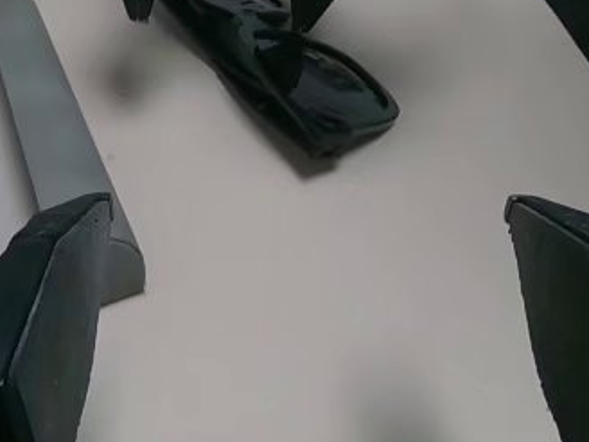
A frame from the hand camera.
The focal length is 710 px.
**Which of these is closer to the viewer: the spot at (193, 417) or the spot at (302, 124)?**
spot at (193, 417)

**Of the spot at (385, 424) and the spot at (13, 274), which one is farther from the camera?**
spot at (385, 424)

**The spot at (448, 279) further away than the spot at (351, 426)?**
Yes.

**how far between the spot at (351, 426) and the spot at (193, 417)
(Unit: cm) Roughly is fine. Number only.**
4

**Distance from the spot at (13, 274) to the spot at (302, 124) in cm? Roughly is fine. Number only.**
15

**Would you say the spot at (457, 371) lies more than 9.2 cm from where the camera is?**
Yes.

